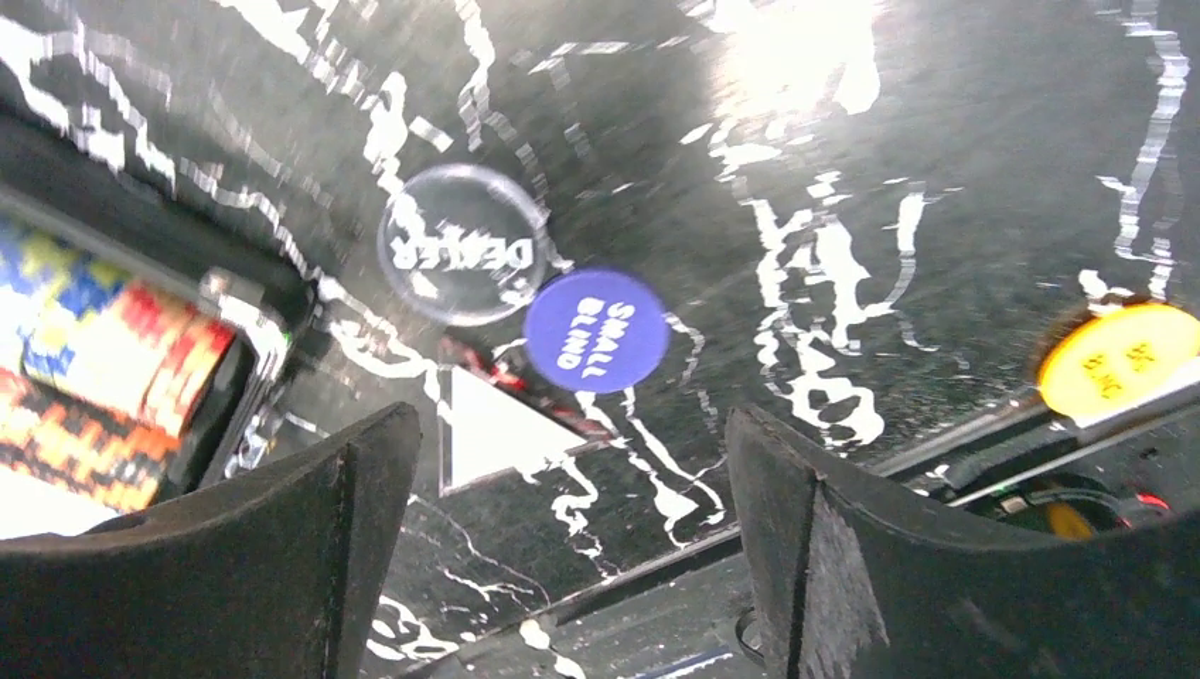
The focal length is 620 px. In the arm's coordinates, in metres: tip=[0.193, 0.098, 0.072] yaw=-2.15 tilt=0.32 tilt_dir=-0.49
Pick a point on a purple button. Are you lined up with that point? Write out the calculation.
Purple button: pixel (597, 333)
Spot straight below the gripper: (579, 306)
Offset right in the image: about 0.006 m
Offset up in the image: about -0.011 m
Image right, in the arm's axes = (cos(yaw), sin(yaw)) = (cos(-2.15), sin(-2.15)) = (-0.547, -0.837)
Image up, in the arm's axes = (-sin(yaw), cos(yaw)) = (0.837, -0.547)
Move = offset right * image right + offset up * image up = 0.006 * (-0.547, -0.837) + (-0.011) * (0.837, -0.547) = (-0.012, 0.001) m
Target = tip + move = (0.193, 0.098) + (-0.012, 0.001) = (0.181, 0.099) m
Length of the move = sqrt((-0.012)^2 + 0.001^2) = 0.012 m
Lined up (within 0.02 m)? 0.012 < 0.02, so yes
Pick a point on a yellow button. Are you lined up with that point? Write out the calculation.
Yellow button: pixel (1127, 350)
Spot straight below the gripper: (579, 306)
Offset right in the image: about 0.187 m
Offset up in the image: about -0.017 m
Image right, in the arm's axes = (cos(yaw), sin(yaw)) = (cos(-2.15), sin(-2.15)) = (-0.547, -0.837)
Image up, in the arm's axes = (-sin(yaw), cos(yaw)) = (0.837, -0.547)
Move = offset right * image right + offset up * image up = 0.187 * (-0.547, -0.837) + (-0.017) * (0.837, -0.547) = (-0.117, -0.147) m
Target = tip + move = (0.193, 0.098) + (-0.117, -0.147) = (0.076, -0.049) m
Length of the move = sqrt((-0.117)^2 + (-0.147)^2) = 0.188 m
Lined up (within 0.02 m)? 0.188 >= 0.02, so no
